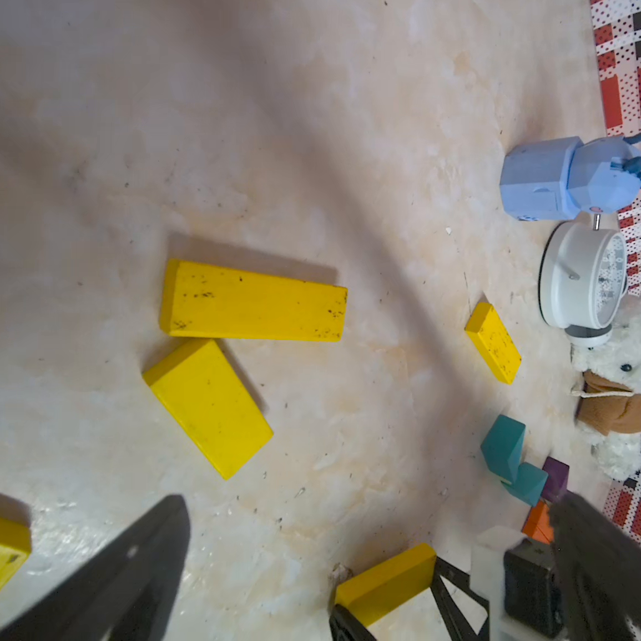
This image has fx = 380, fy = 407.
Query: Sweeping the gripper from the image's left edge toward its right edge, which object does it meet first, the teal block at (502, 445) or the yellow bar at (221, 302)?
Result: the yellow bar
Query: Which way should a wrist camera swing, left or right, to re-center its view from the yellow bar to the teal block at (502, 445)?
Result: right
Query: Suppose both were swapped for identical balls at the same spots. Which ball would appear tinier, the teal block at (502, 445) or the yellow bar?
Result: the teal block
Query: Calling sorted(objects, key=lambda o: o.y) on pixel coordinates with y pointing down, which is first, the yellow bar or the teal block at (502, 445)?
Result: the yellow bar
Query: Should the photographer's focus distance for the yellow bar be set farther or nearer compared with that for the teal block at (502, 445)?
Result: nearer
